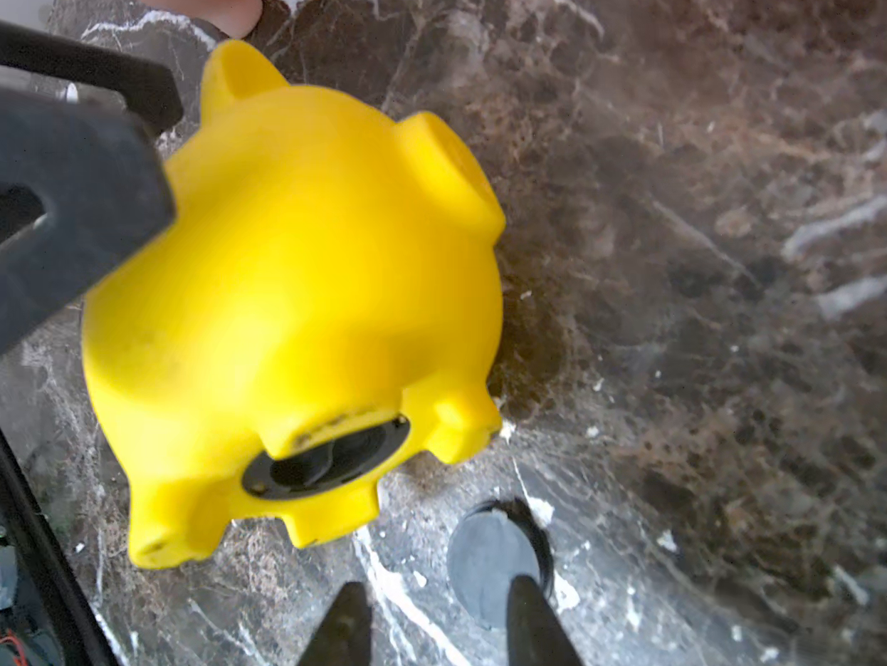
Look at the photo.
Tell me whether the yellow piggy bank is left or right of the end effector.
left
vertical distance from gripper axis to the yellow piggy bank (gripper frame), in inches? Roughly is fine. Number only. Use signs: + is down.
-2
